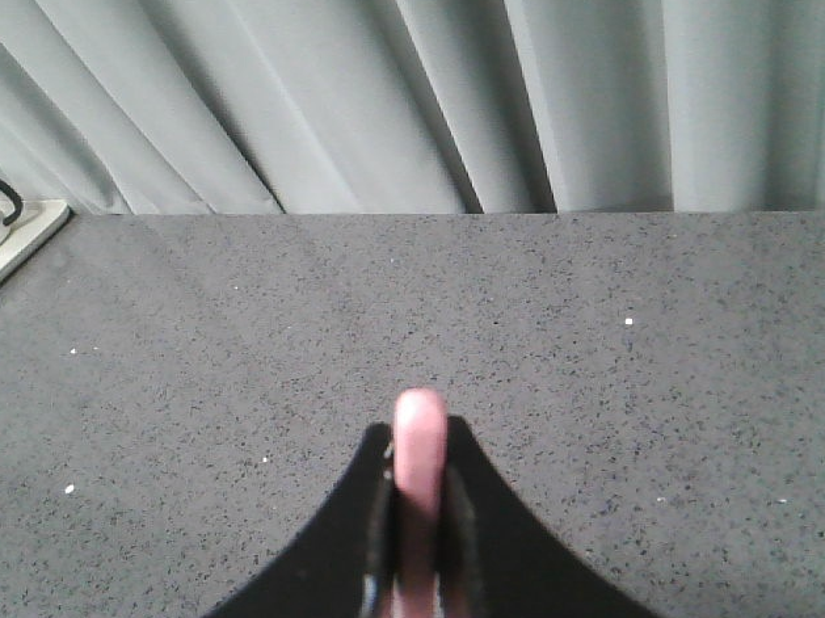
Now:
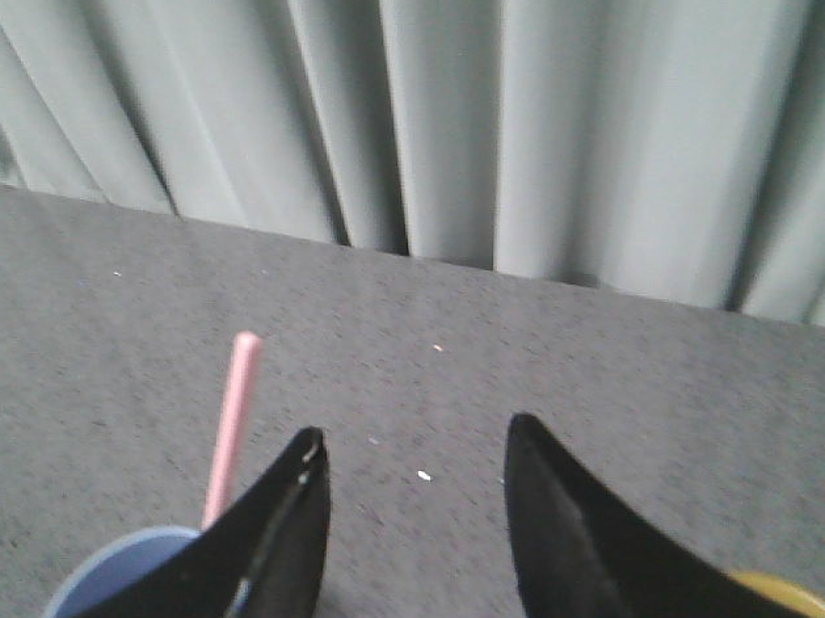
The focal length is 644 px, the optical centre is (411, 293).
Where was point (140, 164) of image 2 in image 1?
[239, 164]
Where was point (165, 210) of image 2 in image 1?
[272, 210]
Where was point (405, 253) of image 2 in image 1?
[552, 211]
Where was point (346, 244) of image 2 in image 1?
[478, 212]
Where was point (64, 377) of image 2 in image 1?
[202, 412]
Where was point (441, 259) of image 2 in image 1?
[599, 209]
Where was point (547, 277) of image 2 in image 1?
[751, 207]
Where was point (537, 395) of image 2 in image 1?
[787, 367]
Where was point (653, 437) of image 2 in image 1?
out of view
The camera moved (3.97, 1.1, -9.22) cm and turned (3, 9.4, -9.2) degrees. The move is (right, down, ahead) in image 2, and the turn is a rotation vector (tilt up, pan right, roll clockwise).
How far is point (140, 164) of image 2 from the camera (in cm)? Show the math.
Match in image 1: (239, 164)
Lens distortion: small
Without the rotation = (239, 164) rotated by (-3, -9.4, 9.2) degrees = (144, 157)
Shift in y = 157 − 164 = -7 px, too small to triangulate
Depth ≈ 65.4 cm
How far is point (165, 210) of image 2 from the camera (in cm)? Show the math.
Match in image 1: (272, 210)
Lens distortion: small
Without the rotation = (272, 210) rotated by (-3, -9.4, 9.2) degrees = (171, 210)
Shift in x = 171 − 165 = 6 px, too small to triangulate
Depth ≈ 69.6 cm
